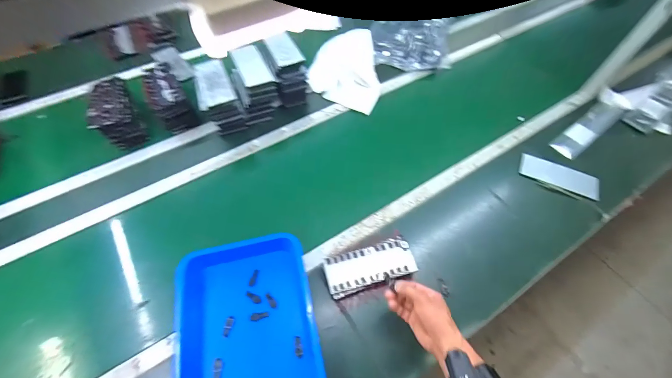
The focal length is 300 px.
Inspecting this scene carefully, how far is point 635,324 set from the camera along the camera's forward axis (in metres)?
1.271

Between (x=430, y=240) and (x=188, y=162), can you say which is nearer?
(x=188, y=162)

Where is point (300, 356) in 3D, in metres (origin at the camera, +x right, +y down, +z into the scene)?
(-0.071, 0.338, 0.595)

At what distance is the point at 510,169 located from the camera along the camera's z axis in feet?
2.795

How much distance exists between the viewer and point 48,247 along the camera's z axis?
69.2cm

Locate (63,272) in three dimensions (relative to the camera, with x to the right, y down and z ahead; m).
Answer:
(-0.642, 0.197, 0.697)

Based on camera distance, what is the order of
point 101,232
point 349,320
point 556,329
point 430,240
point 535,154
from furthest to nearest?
point 556,329, point 430,240, point 535,154, point 101,232, point 349,320

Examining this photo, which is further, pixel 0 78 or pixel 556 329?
pixel 556 329

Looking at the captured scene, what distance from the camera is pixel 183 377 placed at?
0.558 meters

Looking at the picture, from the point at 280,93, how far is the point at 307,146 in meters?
0.183

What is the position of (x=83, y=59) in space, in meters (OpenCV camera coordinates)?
(-0.907, -0.464, 1.060)

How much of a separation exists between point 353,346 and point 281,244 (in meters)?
0.266

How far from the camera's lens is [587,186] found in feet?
2.586

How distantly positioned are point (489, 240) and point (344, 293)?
528mm

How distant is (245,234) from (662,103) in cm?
137.5

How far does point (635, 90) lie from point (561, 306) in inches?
37.20

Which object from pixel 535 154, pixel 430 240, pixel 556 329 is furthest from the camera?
pixel 556 329

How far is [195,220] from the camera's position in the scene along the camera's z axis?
77.3 centimetres

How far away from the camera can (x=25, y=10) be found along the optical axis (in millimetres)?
139

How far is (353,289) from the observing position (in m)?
0.639

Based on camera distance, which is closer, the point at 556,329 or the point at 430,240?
the point at 430,240

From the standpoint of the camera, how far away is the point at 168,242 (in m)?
0.743

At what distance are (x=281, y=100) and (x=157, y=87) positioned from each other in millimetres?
370
